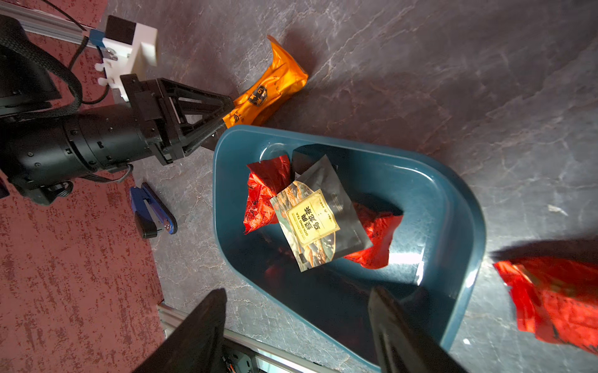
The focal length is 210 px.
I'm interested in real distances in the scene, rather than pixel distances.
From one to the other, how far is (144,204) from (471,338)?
0.58 metres

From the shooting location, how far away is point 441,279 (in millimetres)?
172

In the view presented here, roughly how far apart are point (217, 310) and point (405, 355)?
0.228 ft

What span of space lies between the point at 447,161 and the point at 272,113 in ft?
0.62

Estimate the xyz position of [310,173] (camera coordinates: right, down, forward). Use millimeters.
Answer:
(14, -8, 192)

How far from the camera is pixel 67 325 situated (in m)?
0.49

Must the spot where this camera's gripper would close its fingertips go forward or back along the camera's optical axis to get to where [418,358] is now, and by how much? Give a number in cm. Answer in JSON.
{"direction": "back", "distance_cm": 3.5}

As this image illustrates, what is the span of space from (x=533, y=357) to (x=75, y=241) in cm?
80.7

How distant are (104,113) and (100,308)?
0.57 metres

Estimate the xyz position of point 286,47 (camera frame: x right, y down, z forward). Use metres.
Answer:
(-0.010, -0.147, 0.242)

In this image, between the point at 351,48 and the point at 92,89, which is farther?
the point at 92,89

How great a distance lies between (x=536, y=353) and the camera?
0.533 feet

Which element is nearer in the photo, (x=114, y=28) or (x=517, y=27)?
(x=517, y=27)

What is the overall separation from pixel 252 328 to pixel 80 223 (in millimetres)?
511

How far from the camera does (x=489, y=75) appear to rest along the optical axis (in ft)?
0.50

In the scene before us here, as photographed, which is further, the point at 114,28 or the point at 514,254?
the point at 114,28

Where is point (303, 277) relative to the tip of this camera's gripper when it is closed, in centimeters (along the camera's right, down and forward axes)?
(0.9, 5.5, 15.7)

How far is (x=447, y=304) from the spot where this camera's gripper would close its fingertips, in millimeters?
118

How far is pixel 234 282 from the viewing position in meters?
0.38

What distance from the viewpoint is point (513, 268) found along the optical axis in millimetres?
154

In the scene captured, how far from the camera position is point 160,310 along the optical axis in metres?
0.61

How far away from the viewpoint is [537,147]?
0.14m

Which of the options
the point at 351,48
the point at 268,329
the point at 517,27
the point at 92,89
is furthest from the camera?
the point at 92,89

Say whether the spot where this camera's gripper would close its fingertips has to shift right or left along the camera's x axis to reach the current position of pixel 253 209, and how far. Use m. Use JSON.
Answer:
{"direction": "left", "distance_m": 0.046}

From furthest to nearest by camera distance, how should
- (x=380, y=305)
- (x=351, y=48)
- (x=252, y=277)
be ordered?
(x=252, y=277) > (x=351, y=48) > (x=380, y=305)

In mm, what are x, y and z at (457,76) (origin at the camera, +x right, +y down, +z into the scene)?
(126, -77, 162)

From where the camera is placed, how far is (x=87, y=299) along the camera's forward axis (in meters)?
0.52
